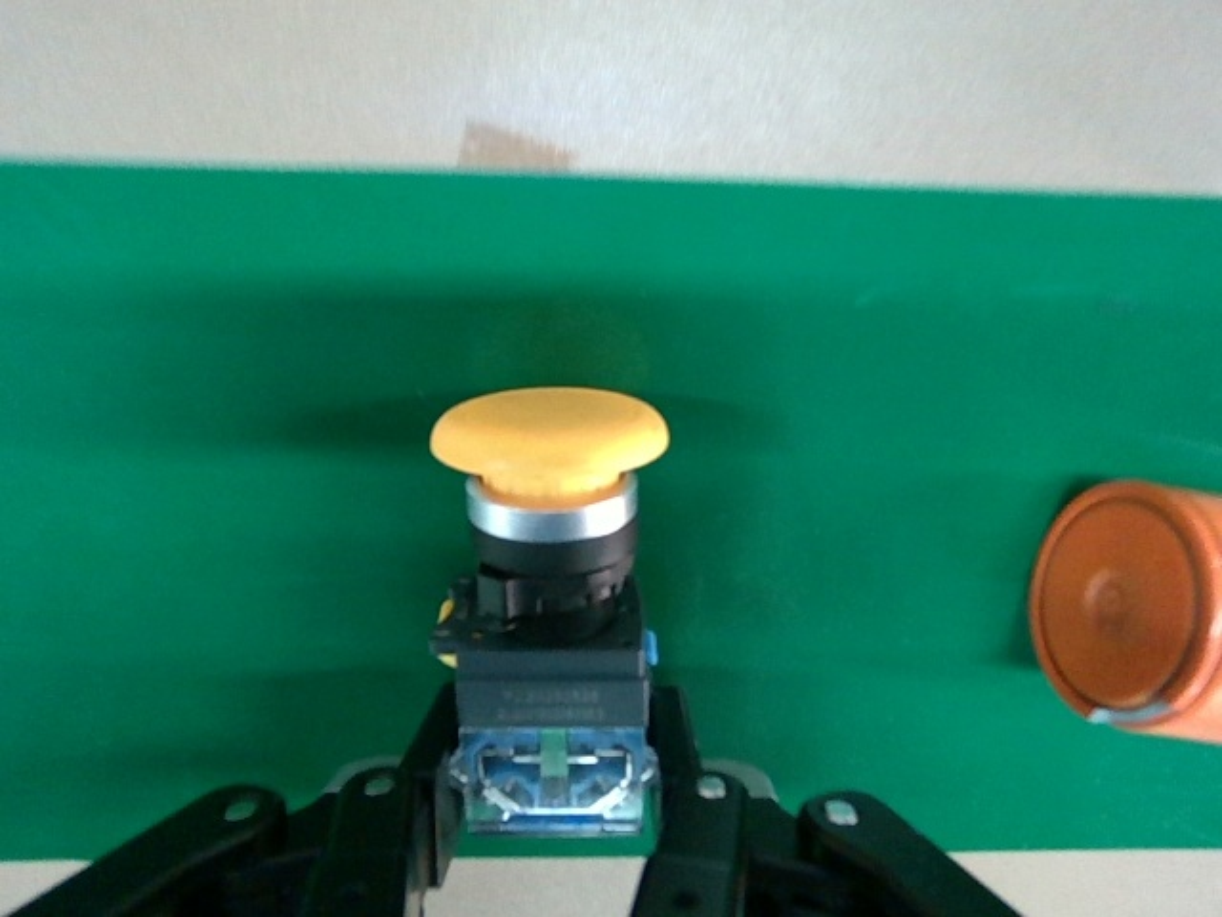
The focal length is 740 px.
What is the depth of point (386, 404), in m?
0.136
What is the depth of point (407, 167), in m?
0.190
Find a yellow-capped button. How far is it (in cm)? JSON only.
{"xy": [541, 447], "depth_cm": 11.2}
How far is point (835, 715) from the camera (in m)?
0.163
